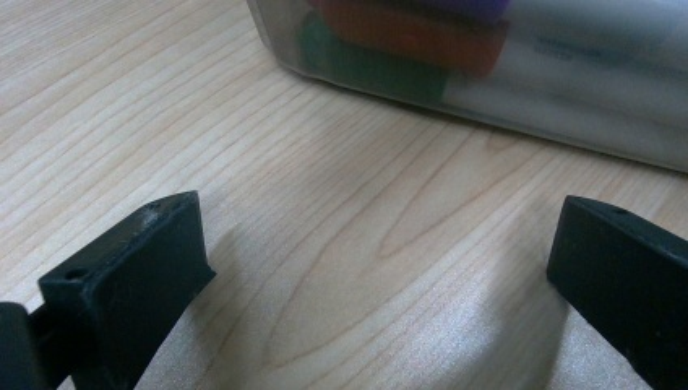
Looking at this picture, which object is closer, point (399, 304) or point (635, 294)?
point (635, 294)

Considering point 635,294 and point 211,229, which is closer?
point 635,294

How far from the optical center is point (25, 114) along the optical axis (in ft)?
0.385

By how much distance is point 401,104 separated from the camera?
12.4 cm

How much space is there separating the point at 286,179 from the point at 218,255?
3.0 cm

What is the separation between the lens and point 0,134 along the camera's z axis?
0.114 meters

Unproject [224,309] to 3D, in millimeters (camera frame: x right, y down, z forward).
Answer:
(-32, 30, 94)

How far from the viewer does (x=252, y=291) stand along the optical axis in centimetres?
9.6

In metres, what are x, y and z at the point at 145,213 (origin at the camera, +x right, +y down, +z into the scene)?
(-0.042, 0.004, 0.073)

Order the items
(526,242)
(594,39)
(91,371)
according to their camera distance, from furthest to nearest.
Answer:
(526,242)
(594,39)
(91,371)

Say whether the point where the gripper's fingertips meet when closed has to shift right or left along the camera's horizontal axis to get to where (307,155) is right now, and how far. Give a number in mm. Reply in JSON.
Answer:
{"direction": "left", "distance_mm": 21}

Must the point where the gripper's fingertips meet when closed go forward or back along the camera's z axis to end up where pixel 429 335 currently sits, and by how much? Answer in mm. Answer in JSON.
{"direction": "back", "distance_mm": 21}

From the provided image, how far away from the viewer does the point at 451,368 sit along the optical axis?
89 mm

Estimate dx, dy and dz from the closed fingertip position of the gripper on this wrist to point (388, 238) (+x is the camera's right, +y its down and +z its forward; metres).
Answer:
(0.003, 0.005, -0.010)

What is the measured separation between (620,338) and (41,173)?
6.23 inches

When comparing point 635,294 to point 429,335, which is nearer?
point 635,294

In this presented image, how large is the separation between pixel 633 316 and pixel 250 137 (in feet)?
0.353

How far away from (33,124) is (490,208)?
0.151 meters

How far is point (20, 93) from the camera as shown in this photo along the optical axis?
121 mm

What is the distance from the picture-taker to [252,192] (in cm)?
10.8

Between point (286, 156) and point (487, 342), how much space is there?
79mm

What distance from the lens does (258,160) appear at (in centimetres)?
11.2

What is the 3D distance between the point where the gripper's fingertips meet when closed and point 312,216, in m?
0.021

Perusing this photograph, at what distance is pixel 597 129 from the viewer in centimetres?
10.7

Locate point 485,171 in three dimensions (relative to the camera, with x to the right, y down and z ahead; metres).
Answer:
(0.046, -0.008, 0.113)

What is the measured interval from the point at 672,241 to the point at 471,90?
0.207ft

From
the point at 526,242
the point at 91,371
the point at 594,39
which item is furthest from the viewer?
the point at 526,242
